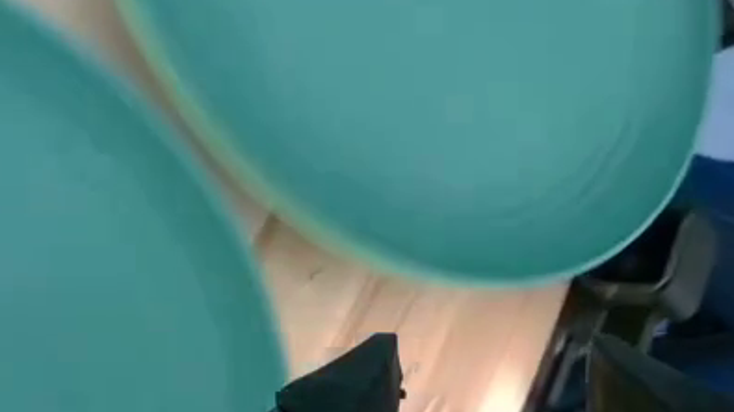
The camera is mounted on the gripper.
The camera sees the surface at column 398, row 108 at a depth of 23.7 centimetres.
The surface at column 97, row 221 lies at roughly 18.7 centimetres from the camera.
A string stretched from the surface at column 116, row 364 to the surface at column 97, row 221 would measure 4.3 centimetres.
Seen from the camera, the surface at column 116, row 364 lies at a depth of 18.4 centimetres.
